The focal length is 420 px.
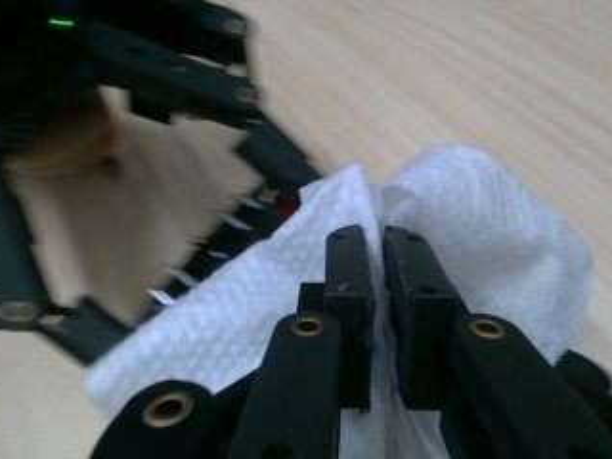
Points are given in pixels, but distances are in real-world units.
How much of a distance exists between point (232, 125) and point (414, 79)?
0.12 meters

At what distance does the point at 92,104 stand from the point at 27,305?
0.08 metres

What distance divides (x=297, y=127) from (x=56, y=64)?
0.11 meters

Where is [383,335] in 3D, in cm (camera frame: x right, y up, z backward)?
(1.5, -2.1, -8.2)

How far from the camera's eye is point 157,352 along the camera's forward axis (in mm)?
86

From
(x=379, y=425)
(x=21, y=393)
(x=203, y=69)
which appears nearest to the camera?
(x=379, y=425)

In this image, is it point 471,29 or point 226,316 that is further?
point 471,29

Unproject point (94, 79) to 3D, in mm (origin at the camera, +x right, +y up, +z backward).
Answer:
(-57, 41, -116)

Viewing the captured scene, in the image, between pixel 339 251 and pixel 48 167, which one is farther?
pixel 48 167

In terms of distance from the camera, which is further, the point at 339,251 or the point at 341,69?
the point at 341,69

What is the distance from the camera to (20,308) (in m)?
0.10

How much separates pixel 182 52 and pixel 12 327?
9.0cm

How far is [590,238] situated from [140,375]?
159 mm

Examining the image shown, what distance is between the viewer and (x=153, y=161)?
0.671ft

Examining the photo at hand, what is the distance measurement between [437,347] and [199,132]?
0.575 feet

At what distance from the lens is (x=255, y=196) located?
0.14 meters

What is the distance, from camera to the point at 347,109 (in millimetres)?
208

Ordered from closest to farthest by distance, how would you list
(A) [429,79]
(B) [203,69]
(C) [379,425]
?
1. (C) [379,425]
2. (B) [203,69]
3. (A) [429,79]

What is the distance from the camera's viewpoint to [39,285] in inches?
4.08

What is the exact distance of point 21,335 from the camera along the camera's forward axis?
163 mm

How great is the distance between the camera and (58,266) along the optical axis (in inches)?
7.01

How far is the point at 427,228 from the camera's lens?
0.320 feet

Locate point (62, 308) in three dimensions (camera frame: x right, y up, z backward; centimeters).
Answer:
(-6.2, -2.0, -10.9)
